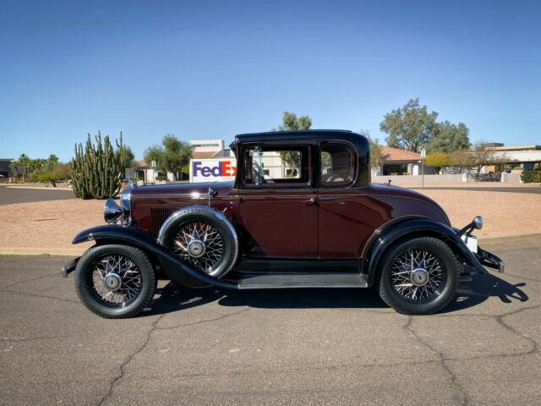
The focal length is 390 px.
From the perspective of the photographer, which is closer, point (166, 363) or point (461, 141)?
point (166, 363)

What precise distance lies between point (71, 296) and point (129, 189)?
4.79 ft

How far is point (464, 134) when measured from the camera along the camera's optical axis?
64.7 meters

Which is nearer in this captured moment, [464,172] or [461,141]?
[464,172]

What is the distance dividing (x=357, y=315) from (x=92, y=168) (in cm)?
1865

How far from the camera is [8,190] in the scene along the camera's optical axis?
3516 centimetres

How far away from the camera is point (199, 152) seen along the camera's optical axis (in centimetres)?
6894

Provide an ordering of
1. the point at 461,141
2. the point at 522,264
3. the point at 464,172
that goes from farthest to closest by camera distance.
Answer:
the point at 461,141, the point at 464,172, the point at 522,264

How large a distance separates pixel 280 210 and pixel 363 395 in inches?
80.8

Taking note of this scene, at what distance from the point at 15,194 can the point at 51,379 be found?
30.7m

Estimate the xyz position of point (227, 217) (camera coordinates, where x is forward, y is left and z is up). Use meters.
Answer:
(4.14, 0.46, -0.16)

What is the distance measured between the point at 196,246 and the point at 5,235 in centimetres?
673

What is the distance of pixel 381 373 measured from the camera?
2.77 m

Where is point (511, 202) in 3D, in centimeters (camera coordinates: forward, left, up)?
(1470, -920, 2)

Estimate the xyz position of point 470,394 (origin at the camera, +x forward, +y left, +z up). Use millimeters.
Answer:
(2492, -1292, -1238)

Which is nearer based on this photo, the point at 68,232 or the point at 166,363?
the point at 166,363

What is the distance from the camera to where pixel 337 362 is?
295 cm

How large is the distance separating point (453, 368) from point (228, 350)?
1722mm

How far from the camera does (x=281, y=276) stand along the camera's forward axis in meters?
4.05

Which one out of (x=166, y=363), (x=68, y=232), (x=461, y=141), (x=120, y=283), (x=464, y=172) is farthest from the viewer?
(x=461, y=141)

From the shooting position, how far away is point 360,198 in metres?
4.07

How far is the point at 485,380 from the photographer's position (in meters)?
2.66

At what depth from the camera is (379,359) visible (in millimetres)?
2980
